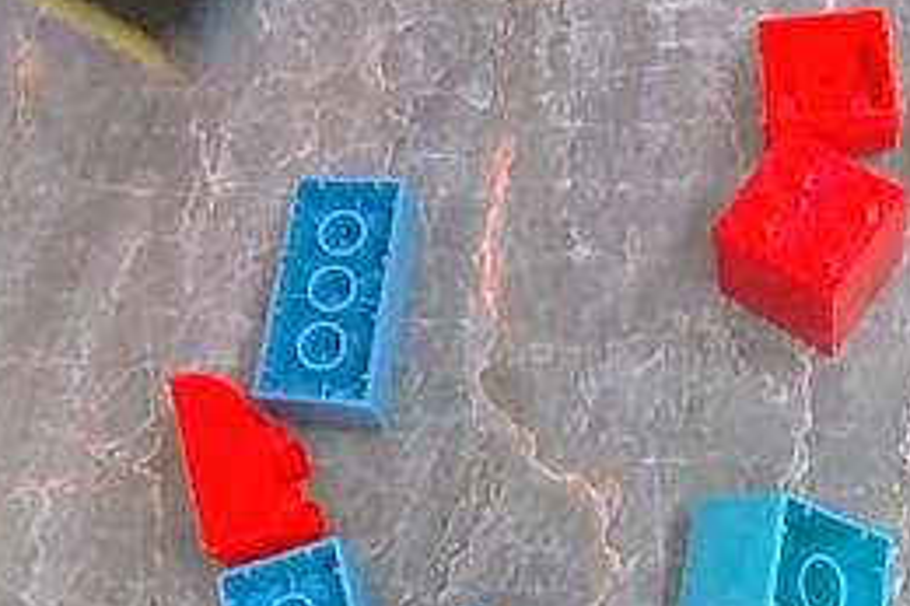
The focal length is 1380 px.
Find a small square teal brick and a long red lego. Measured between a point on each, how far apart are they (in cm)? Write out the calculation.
Small square teal brick: pixel (789, 583), depth ≈ 29.0 cm
Long red lego: pixel (243, 460), depth ≈ 33.5 cm
Offset in the image plane ≈ 11.7 cm
Depth offset = 33.5 − 29.0 = 4.5 cm
Straight-line distance = √(offset in the image plane² + depth offset²) = √(11.7² + 4.5²) = 12.5 cm
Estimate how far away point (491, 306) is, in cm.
36.8
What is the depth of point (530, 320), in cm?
36.2
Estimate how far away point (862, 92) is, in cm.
34.3
